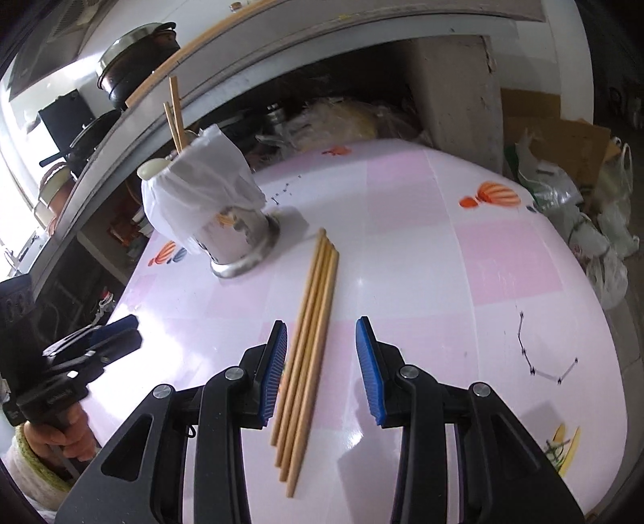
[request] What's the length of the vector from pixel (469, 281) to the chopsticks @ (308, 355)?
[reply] 15.2 cm.
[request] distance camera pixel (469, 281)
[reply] 18.7 cm.
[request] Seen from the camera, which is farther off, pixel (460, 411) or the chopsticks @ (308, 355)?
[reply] The chopsticks @ (308, 355).
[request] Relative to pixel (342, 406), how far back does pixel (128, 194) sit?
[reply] 77.3 cm.
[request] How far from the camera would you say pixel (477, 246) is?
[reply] 20.4 cm.
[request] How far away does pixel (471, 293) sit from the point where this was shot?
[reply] 17.9 cm.
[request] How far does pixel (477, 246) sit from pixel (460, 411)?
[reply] 19.2 cm.
